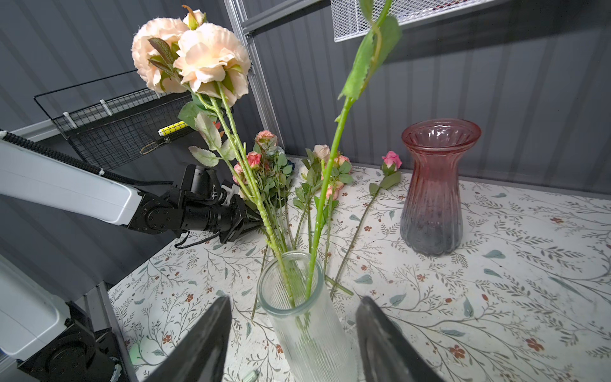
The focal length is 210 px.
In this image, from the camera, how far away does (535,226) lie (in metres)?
0.392

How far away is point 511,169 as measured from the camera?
1.641ft

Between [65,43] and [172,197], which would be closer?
[172,197]

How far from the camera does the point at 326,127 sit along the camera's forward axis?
2.547 feet

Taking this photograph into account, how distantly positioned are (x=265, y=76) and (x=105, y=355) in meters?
0.846

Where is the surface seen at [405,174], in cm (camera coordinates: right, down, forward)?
(31.8, -3.1, 61.2)

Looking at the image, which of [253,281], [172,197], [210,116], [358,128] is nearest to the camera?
[210,116]

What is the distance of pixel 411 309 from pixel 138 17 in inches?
34.43

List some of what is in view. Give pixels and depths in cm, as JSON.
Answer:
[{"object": "peach peonies", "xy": [198, 60], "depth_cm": 21.8}]

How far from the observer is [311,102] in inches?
30.04

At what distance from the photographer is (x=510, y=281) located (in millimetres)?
333

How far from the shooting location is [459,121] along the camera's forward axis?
0.327m

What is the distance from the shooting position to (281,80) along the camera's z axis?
2.611 ft

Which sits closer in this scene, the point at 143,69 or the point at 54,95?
the point at 143,69

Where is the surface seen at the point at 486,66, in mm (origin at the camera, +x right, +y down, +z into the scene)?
(394, -229, 438)

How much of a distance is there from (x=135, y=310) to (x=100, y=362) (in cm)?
14.5

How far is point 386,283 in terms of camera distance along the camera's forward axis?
1.253 feet

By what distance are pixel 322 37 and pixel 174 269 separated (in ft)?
2.379
